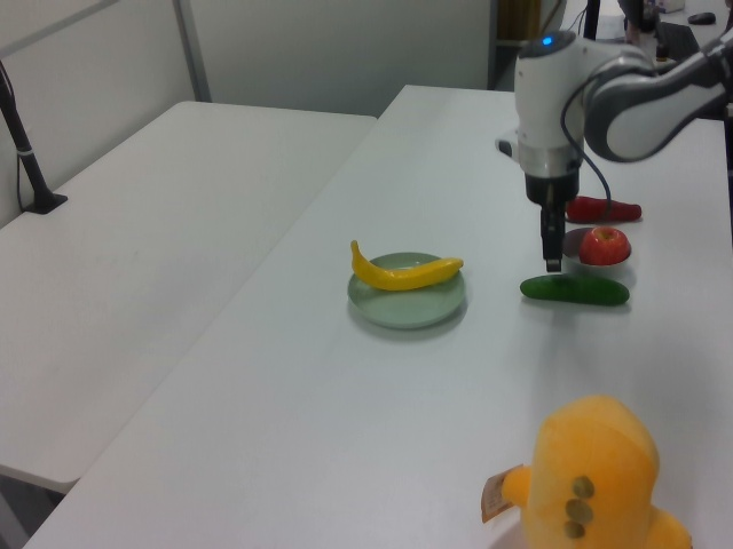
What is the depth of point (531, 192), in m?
0.997
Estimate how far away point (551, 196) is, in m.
0.980
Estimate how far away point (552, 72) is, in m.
0.858
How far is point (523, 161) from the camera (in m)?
0.966
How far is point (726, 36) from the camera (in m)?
0.765
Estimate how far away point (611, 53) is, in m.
0.865
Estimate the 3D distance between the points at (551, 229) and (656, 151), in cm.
19.3
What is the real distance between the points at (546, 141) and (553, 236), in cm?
14.2
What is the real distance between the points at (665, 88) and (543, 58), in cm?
14.9
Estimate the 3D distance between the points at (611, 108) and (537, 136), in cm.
13.1
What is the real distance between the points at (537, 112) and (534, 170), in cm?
9.2
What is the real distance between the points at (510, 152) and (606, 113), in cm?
20.7
